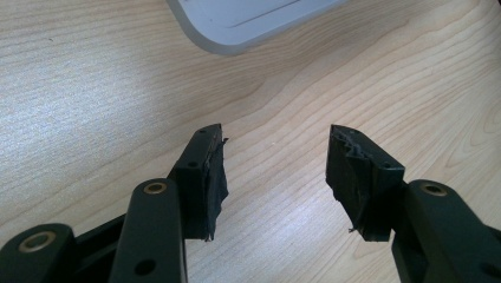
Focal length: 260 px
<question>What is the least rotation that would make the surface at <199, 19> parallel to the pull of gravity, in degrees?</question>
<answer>84°</answer>
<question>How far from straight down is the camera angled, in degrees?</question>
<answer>25°</answer>
